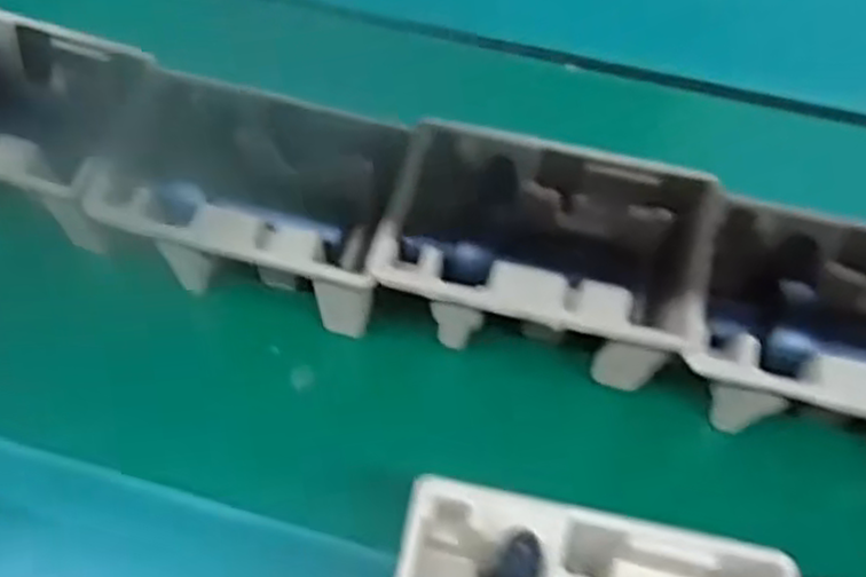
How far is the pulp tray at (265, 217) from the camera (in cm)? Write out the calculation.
Edges: (93, 161), (374, 232)
Actual size ≈ 22.6 cm
Size in the image = √((374 - 93)² + (232 - 161)²) = 290 px
Focal length ≈ 830 px
Depth = focal length · actual size / size in the image = 830 · 22.6 / 290 = 64.7 cm
